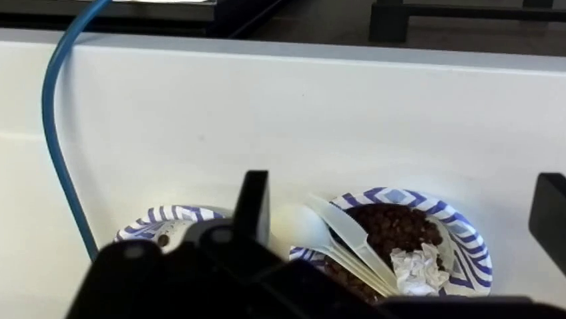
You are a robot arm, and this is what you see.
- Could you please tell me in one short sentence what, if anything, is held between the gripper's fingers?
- The gripper is not holding anything.
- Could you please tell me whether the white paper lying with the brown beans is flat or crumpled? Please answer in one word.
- Crumpled
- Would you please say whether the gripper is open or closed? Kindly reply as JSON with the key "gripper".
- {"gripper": "open"}
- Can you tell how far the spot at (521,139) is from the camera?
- 331 mm.
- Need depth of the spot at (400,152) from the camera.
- 355 mm.
